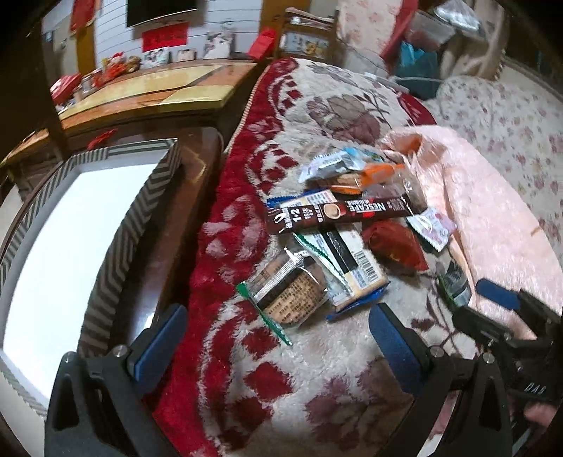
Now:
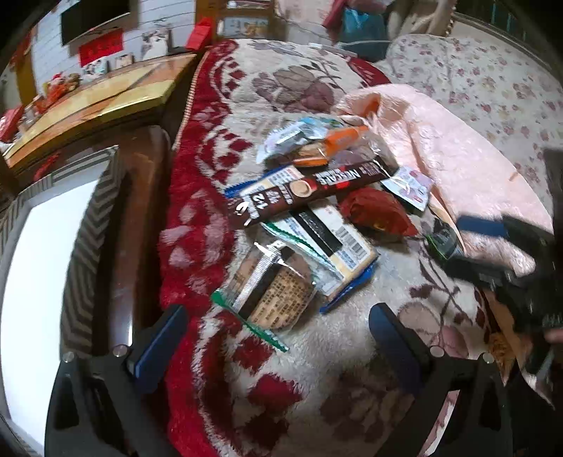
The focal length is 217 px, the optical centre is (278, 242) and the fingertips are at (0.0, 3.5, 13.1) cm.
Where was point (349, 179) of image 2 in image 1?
[375, 210]
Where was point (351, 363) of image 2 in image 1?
[343, 370]
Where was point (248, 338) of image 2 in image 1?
[259, 328]
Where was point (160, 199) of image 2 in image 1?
[207, 195]
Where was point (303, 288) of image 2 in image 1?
[316, 292]
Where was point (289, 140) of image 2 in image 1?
[330, 167]
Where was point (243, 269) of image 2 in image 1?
[270, 267]
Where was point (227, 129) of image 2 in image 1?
[277, 145]
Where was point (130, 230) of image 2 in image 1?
[176, 216]
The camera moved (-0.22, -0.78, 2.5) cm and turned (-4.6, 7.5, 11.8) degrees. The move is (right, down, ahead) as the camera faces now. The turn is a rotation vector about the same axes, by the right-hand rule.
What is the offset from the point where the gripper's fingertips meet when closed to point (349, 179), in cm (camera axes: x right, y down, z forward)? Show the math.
Match in image 1: (375, 210)
Lens distortion: too large to triangulate
Depth ≈ 16.3 cm
Right of the camera ≈ 5.7 cm
Down from the camera ≈ -5.1 cm
From the fingertips = (right, down, depth) - fingertips = (5.7, -5.1, 16.3) - (0.0, 3.5, 13.1) = (5.7, -8.6, 3.2) cm
Between the fingers? no
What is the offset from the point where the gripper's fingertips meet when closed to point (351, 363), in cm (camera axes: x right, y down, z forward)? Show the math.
Match in image 1: (343, 370)
Lens distortion: large, but it mostly cancels out here
Corrected for the turn = (343, 370) rotated by (4.6, -7.5, -11.8) degrees = (332, 332)
Shift in y = 332 - 363 = -31 px
Pixels from centre = 332 - 242 = 90 px
Depth = (focal length × move down - pixels from centre × move ahead) / shift = (217 × (-0.78) - 90 × 2.5) / (-31) = (-169.26 - 225) / (-31) = -394.26 / (-31) = 12.7 cm
Right of the camera ≈ 5.0 cm
Down from the camera ≈ 8.3 cm
From the fingertips = (right, down, depth) - fingertips = (5.0, 8.3, 12.7) - (0.0, 3.5, 13.1) = (5.0, 4.8, -0.4) cm
Between the fingers? no
